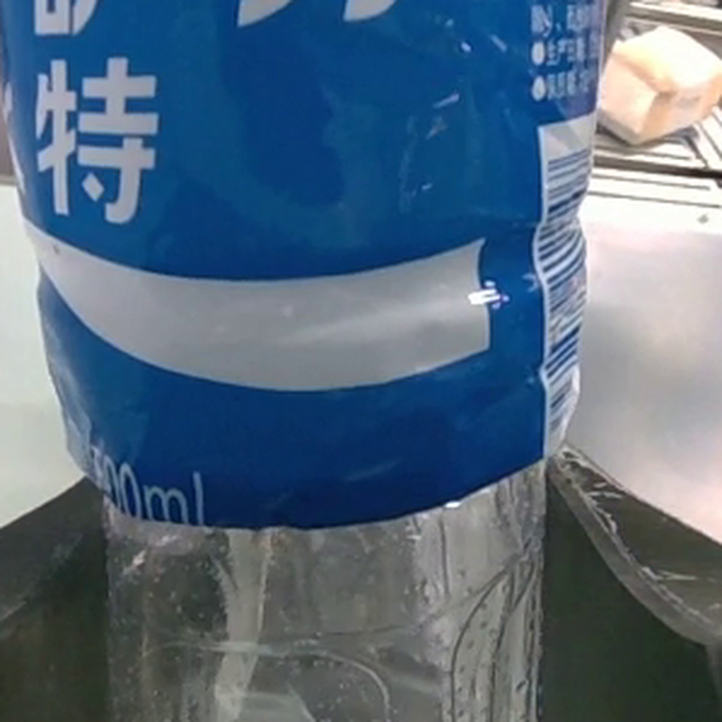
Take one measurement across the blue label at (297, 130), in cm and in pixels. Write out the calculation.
Real size ~ 5.5 cm
Endpoints: (10, 130), (590, 130)
Size in the image = 590 - 10 = 580 px
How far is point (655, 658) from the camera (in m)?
0.075
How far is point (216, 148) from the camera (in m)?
0.078
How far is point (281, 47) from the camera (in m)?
0.076
